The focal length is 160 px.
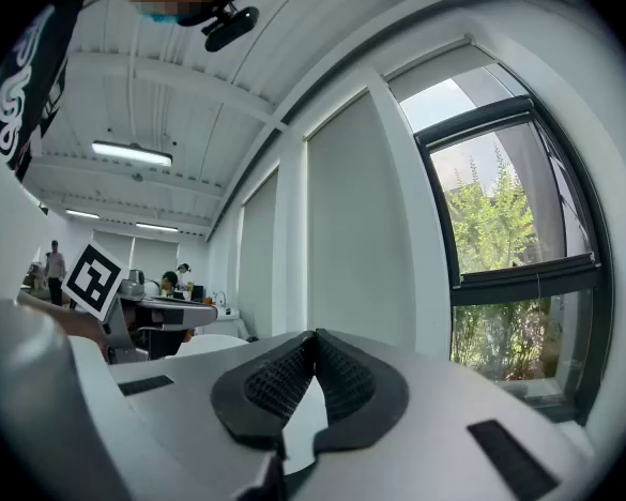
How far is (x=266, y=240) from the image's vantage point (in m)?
1.846

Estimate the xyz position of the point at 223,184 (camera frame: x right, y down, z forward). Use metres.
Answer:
(-1.715, -1.249, 2.718)

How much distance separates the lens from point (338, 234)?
100.8 centimetres

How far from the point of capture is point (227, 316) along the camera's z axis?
1668 millimetres

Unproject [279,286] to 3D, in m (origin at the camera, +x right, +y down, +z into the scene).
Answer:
(-0.242, 0.262, 1.154)

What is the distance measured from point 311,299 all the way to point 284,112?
173.8 centimetres

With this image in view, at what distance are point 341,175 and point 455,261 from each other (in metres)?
0.858

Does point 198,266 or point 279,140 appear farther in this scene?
point 198,266

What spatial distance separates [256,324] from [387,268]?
1.778 metres

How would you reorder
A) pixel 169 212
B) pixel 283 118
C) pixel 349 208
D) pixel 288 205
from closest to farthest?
pixel 349 208 → pixel 288 205 → pixel 283 118 → pixel 169 212

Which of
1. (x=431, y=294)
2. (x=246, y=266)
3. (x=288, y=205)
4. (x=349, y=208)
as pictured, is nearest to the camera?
(x=431, y=294)

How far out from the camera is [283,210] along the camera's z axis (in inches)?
50.33

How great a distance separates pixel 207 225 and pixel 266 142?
332.9cm

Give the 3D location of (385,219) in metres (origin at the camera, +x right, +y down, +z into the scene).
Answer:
(0.369, -0.154, 0.772)

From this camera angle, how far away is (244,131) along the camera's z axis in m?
1.658

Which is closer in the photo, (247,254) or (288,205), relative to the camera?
(288,205)

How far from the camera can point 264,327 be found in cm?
169.7

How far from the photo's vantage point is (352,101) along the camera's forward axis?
101.5cm

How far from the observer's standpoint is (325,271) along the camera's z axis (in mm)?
1056

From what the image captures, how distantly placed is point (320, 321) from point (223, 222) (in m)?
3.448

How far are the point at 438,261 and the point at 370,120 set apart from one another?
1.011 meters

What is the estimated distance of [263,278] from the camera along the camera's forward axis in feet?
5.948
